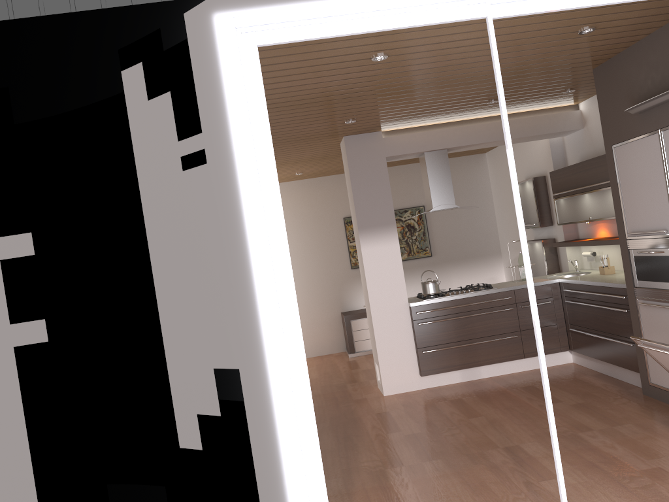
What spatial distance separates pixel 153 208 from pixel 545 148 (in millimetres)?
5511

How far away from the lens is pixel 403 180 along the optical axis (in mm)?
8979

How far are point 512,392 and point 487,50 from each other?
3144 millimetres

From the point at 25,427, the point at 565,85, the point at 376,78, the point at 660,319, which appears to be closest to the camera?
the point at 25,427

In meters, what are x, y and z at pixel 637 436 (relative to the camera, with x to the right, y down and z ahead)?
(2.05, 1.25, 3.92)

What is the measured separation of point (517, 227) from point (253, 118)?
6567mm

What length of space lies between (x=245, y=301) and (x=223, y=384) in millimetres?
356

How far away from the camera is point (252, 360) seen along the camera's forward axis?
2.44m

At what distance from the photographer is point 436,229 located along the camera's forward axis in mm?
9004

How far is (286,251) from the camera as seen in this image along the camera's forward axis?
8.15ft

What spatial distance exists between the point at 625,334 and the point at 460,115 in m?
2.55

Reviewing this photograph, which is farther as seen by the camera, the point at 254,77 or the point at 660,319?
the point at 660,319

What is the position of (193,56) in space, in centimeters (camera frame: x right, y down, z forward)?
(-59, -82, 243)

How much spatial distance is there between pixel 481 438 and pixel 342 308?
4.67 meters

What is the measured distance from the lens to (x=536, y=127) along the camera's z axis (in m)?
6.11

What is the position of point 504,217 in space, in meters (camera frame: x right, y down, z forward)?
(2.56, -0.51, 8.75)

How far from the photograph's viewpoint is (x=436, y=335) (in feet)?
19.4

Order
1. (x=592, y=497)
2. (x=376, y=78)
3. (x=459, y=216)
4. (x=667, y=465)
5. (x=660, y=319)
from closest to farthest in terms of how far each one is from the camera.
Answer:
(x=592, y=497), (x=667, y=465), (x=376, y=78), (x=660, y=319), (x=459, y=216)

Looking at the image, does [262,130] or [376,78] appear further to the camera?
[376,78]

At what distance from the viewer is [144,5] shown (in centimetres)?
242

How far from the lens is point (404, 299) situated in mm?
5982

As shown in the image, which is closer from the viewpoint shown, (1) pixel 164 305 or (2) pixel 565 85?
(1) pixel 164 305

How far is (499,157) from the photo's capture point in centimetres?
857
